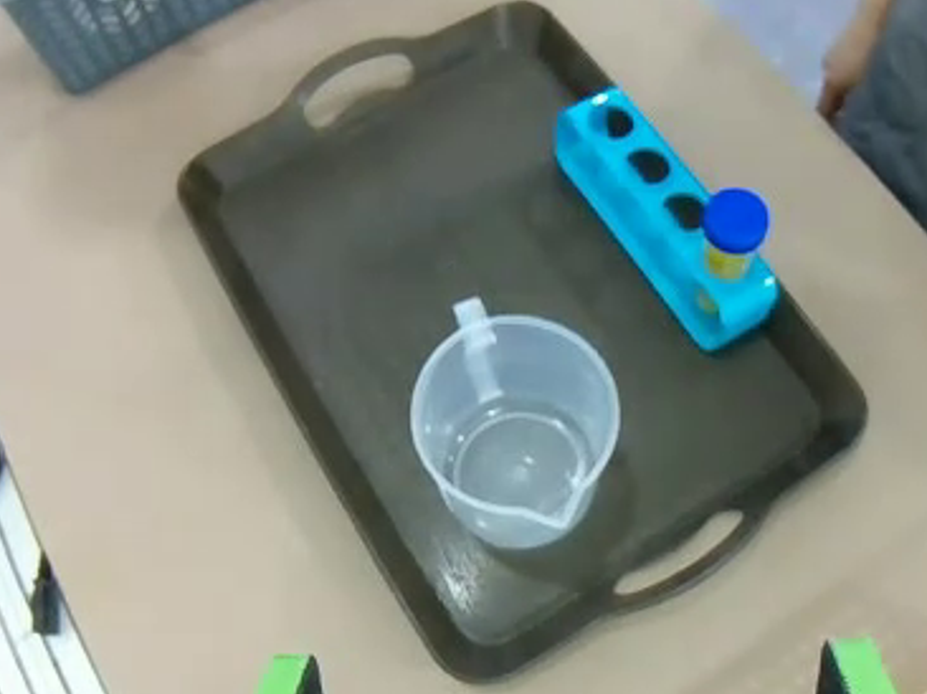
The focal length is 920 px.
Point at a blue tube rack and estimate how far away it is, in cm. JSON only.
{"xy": [644, 193], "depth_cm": 52.1}
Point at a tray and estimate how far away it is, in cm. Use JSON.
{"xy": [350, 219], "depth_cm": 57.9}
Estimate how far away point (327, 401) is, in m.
0.54
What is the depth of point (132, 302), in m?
0.56
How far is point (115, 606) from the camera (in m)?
0.50
